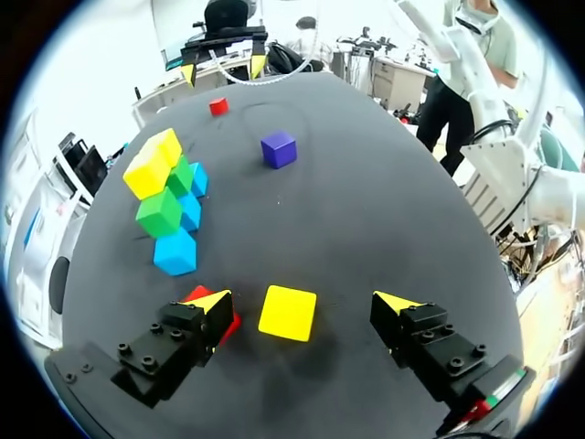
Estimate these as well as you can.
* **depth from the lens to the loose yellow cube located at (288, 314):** 10.7 cm.
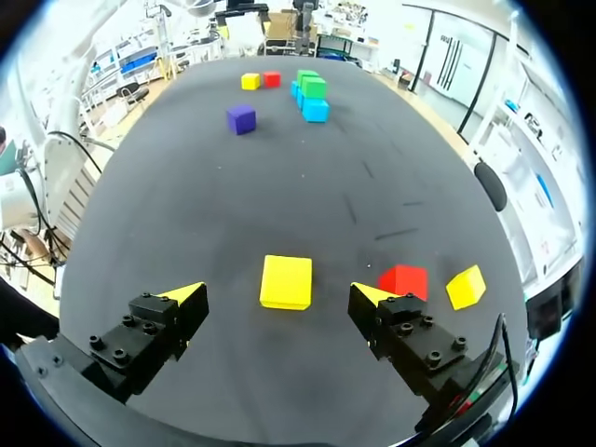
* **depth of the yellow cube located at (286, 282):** 11.4 cm.
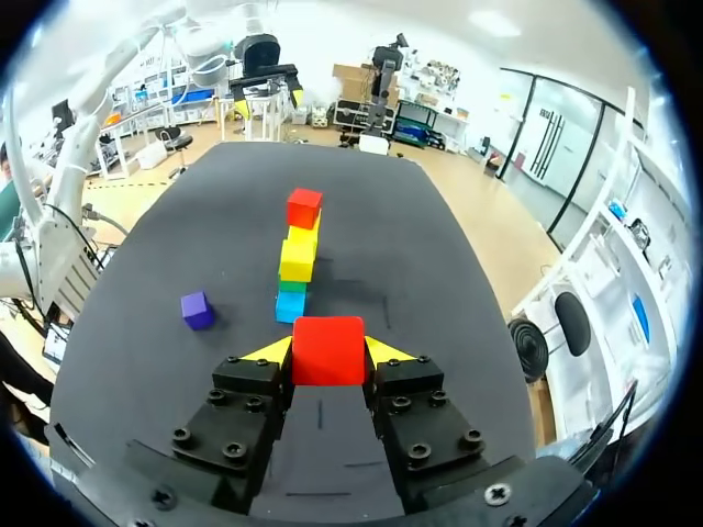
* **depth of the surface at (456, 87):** 306.8 cm.
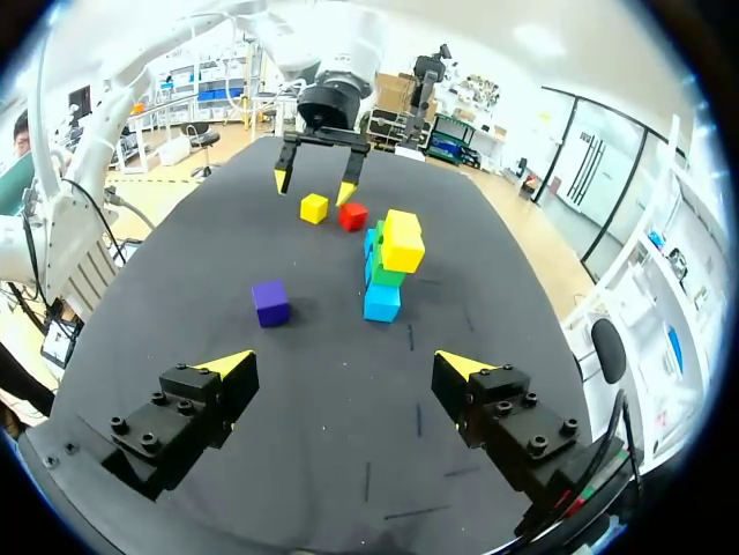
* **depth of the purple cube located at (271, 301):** 20.9 cm.
